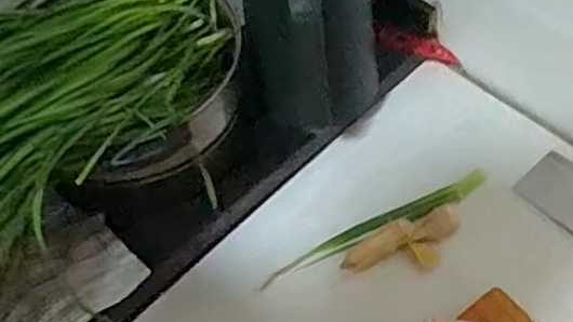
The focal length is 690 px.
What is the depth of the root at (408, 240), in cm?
75.9
